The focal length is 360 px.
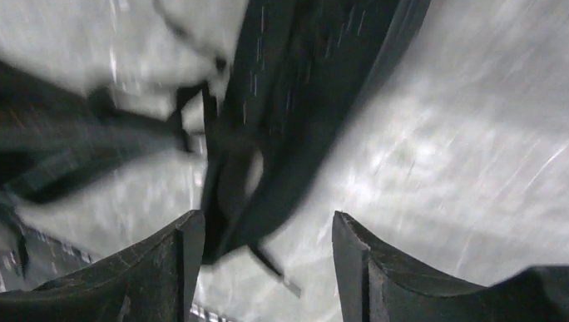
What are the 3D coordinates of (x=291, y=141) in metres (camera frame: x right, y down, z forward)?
(0.004, -0.010, 0.197)

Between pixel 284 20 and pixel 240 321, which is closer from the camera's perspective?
pixel 284 20

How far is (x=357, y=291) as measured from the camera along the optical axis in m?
0.098

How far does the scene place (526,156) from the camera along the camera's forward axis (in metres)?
0.202

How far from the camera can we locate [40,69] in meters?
0.311

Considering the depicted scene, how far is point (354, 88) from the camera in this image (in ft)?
0.623

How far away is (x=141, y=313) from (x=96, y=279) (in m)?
0.013

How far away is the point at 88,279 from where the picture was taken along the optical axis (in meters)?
0.079

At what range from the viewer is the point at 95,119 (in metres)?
0.151

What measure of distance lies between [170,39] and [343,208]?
0.558 feet

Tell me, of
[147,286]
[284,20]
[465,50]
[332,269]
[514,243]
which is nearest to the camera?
[147,286]

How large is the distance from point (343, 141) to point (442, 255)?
0.332 ft

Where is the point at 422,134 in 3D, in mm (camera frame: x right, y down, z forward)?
(83, -16, 218)

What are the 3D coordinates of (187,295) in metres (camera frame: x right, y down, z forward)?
(-0.033, 0.046, 0.122)

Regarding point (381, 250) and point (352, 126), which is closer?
point (381, 250)

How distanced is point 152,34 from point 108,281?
0.225 m

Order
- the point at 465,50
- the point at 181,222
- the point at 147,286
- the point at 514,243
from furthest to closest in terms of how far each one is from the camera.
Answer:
the point at 514,243, the point at 465,50, the point at 181,222, the point at 147,286

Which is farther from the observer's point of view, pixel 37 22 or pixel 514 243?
pixel 37 22

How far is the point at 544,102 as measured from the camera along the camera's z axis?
7.53 inches

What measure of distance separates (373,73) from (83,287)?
163 mm

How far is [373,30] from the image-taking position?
0.177m

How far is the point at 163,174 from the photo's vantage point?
0.301m

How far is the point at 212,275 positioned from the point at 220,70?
181 millimetres
